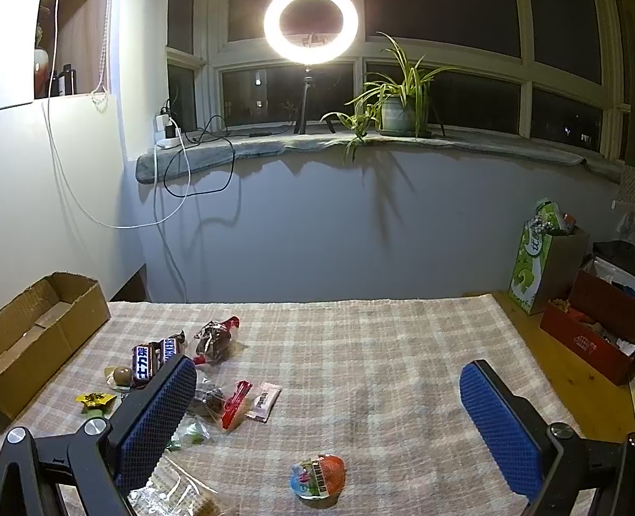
how much further back is the surface at [344, 95] compared to the surface at [125, 64]
Give it in centimetres.
71.4 cm.
how much further back is the surface at [321, 53] compared to the surface at [316, 369]
Give it in centimetres.
43.1 cm.
how much further back is the surface at [554, 38] compared to the surface at [449, 290]
Give it in centimetres.
19.7 cm.
Report the depth value at the surface at [240, 398]. Give it in centimetres.
28.4 cm.
